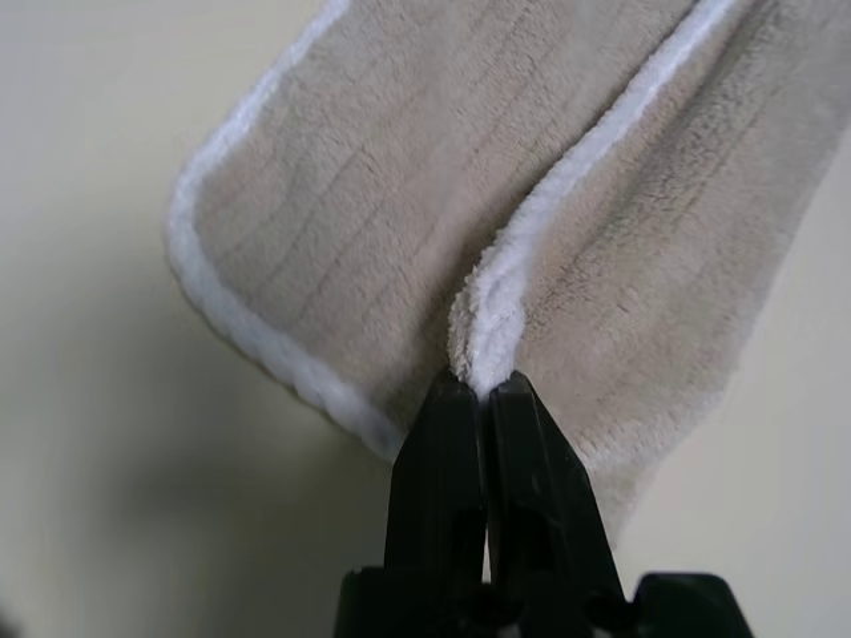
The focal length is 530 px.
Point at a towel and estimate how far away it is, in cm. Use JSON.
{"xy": [553, 189], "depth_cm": 14.2}
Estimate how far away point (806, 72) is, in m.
0.171
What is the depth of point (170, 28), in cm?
15.2
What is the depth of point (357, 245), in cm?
14.7
